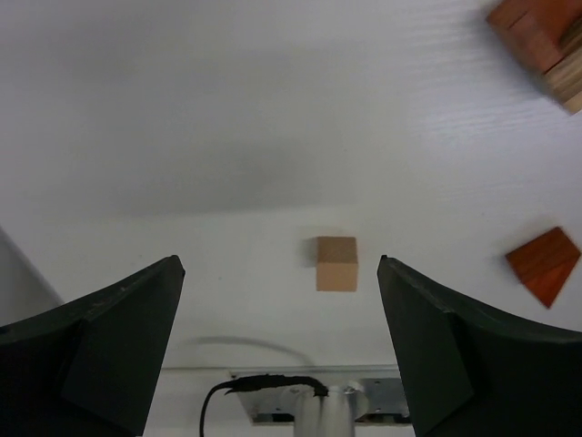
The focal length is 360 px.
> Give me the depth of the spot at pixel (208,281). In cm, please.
The depth is 31.3 cm.
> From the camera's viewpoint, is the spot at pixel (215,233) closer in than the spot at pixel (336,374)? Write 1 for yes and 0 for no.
1
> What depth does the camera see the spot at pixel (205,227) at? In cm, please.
The spot at pixel (205,227) sits about 27.4 cm away.
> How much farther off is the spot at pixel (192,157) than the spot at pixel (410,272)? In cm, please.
Just about 12.0 cm.
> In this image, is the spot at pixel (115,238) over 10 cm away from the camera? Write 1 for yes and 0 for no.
1
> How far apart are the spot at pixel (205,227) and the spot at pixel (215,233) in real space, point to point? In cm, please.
Straight line: 0.9 cm.
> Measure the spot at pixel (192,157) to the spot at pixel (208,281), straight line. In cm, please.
That's roughly 12.2 cm.
